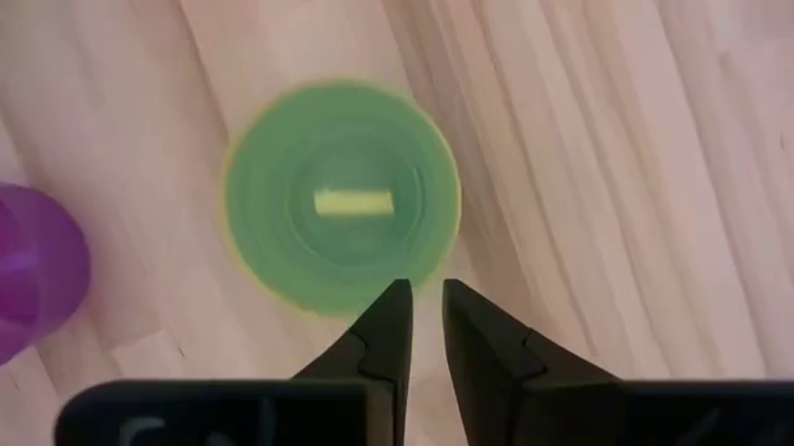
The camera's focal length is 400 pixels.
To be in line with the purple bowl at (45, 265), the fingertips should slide 23 cm left.
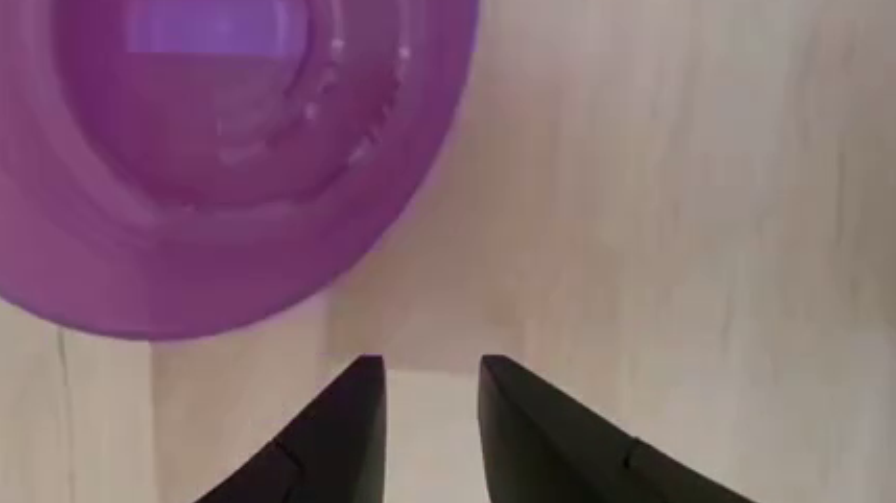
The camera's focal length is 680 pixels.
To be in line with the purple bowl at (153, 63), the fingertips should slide 6 cm left.
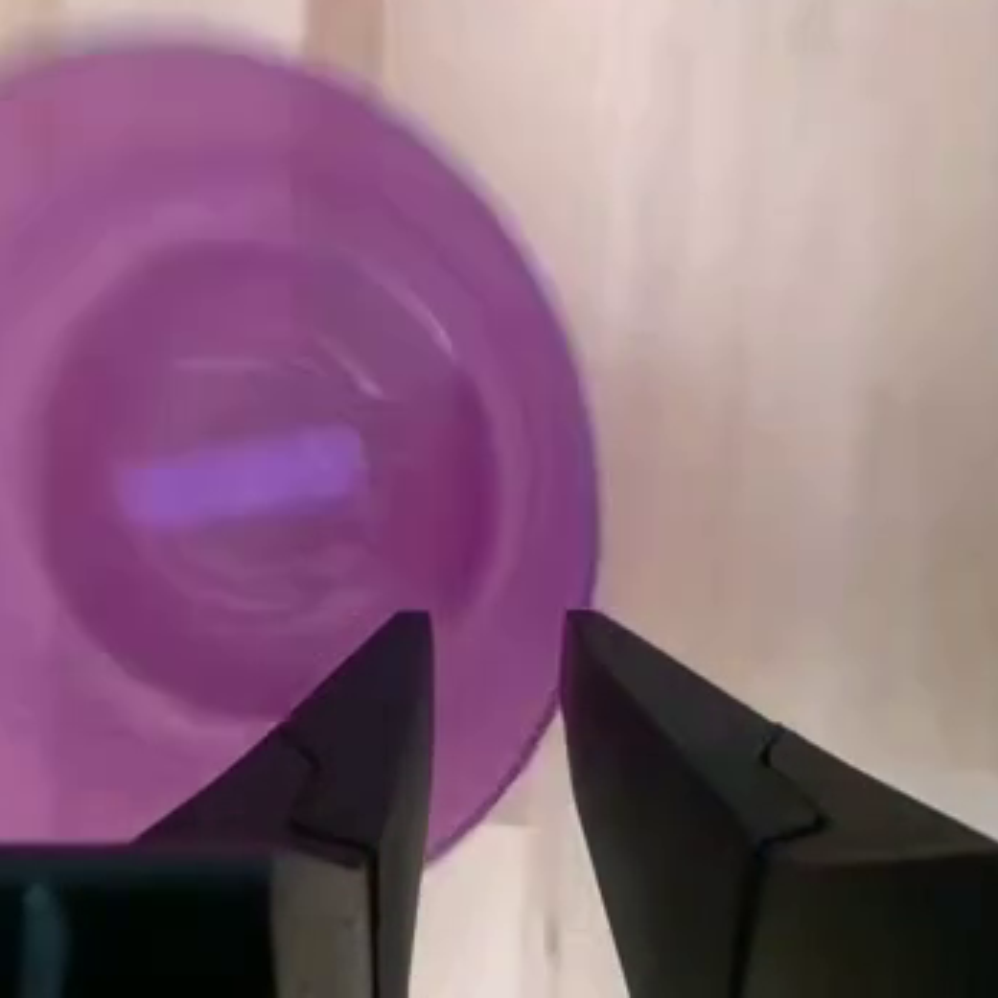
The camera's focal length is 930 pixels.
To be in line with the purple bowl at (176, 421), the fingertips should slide 5 cm left.
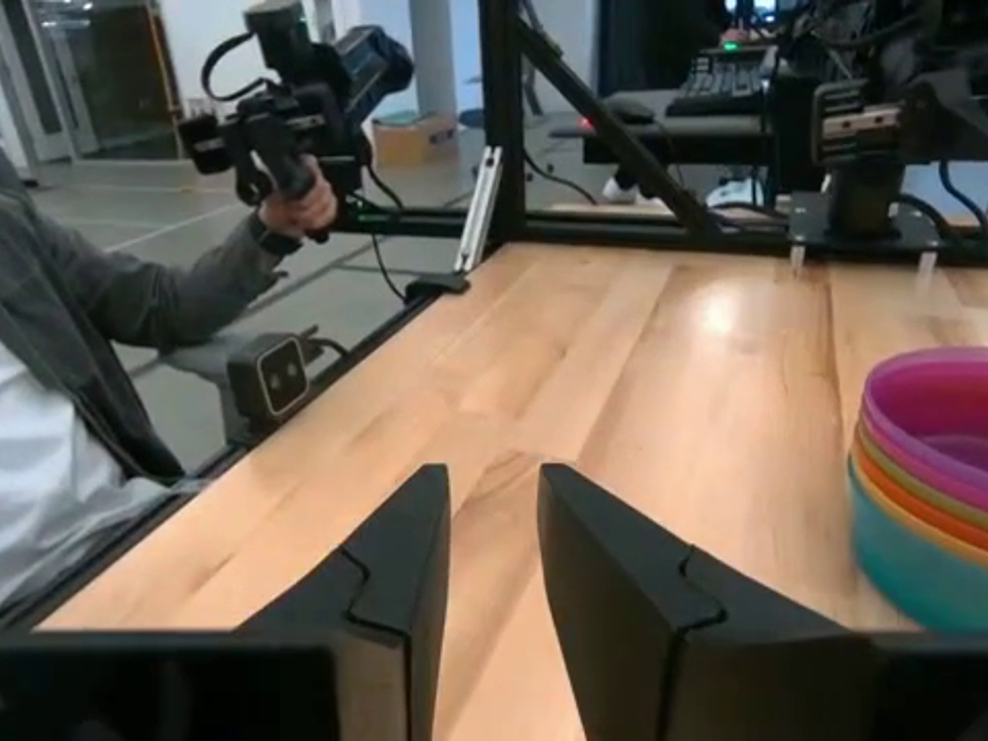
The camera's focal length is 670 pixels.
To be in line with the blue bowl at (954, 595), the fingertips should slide 18 cm right.
